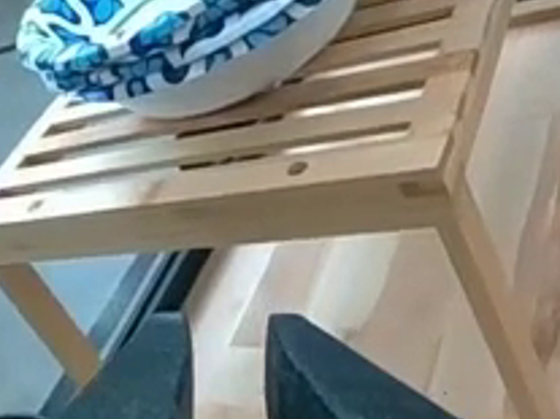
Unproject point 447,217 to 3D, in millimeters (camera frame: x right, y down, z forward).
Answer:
(56, 3, 314)

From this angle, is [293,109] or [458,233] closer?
[458,233]

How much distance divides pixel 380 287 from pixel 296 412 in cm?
43.8

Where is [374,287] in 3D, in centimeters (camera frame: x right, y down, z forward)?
(5.3, 4.6, 52.6)

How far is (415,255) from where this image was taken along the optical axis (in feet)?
1.75

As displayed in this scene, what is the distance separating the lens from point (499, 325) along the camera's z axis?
0.34 m

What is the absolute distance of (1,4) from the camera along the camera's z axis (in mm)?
4901

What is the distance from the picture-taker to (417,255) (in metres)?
0.53

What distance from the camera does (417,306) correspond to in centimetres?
50.1

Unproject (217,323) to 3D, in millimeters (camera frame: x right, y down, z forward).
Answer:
(-41, 72, 559)

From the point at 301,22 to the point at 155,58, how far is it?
0.197 feet

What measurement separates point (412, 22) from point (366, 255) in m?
0.19

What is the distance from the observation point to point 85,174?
0.41m

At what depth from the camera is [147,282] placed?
0.59 metres

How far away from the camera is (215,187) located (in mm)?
348

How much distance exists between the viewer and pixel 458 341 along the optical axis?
18.51 inches

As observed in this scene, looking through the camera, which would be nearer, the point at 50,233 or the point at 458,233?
the point at 458,233

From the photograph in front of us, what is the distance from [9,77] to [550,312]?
12.457 ft

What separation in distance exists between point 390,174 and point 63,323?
23.9 centimetres

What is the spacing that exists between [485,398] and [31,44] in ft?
0.89
